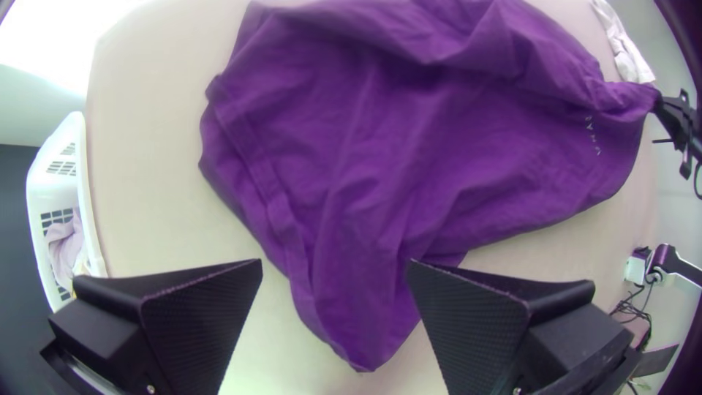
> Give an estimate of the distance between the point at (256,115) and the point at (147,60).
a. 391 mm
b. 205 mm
b
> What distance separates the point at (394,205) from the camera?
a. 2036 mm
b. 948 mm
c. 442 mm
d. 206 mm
d
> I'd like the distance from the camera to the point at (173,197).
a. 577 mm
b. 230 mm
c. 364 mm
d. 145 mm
b
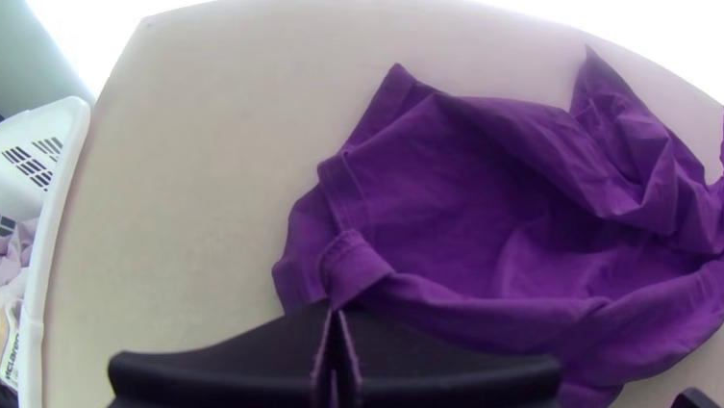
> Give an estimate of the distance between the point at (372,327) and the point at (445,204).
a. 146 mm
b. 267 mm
a
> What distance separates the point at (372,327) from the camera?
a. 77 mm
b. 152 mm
a
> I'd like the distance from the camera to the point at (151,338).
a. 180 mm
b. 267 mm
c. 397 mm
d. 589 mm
a
